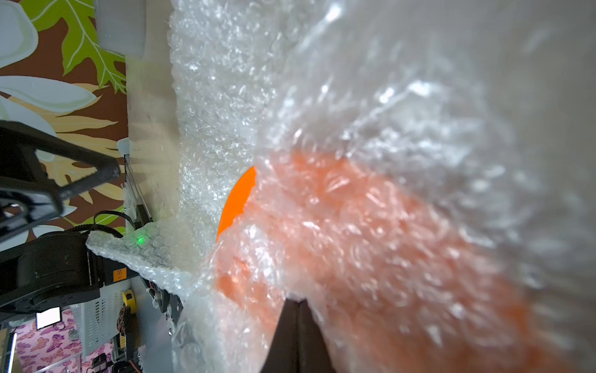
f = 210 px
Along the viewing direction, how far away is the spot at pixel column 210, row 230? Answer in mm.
About 176 mm
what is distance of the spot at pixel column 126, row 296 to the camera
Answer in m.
About 0.611 m
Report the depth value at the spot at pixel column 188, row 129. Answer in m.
About 0.186 m
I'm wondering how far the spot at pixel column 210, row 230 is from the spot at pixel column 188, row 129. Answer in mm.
About 86 mm
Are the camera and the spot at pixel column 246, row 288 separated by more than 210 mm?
No
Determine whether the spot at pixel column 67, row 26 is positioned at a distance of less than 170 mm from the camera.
No
